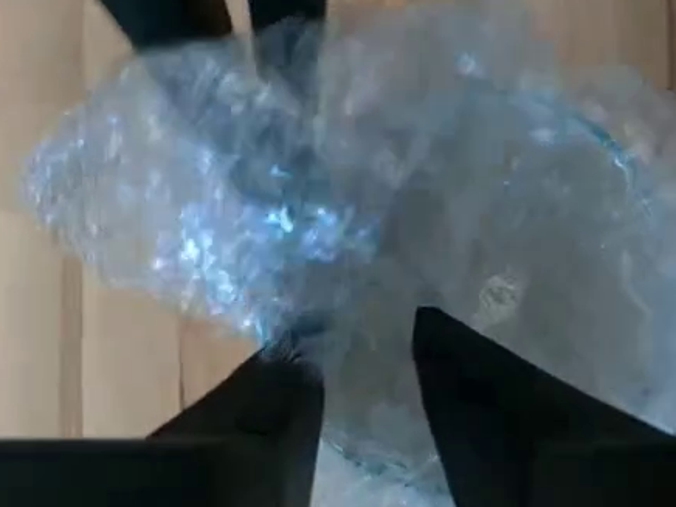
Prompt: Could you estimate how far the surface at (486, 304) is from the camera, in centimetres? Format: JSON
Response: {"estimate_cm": 20.1}

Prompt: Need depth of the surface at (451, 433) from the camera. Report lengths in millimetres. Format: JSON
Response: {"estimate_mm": 85}

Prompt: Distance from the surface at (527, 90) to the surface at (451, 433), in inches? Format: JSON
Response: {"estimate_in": 6.5}

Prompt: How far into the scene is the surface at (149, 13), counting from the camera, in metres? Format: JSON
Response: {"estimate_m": 0.072}

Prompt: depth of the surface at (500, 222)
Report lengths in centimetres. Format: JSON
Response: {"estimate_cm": 20.3}

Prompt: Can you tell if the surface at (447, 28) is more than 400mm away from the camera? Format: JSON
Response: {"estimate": false}

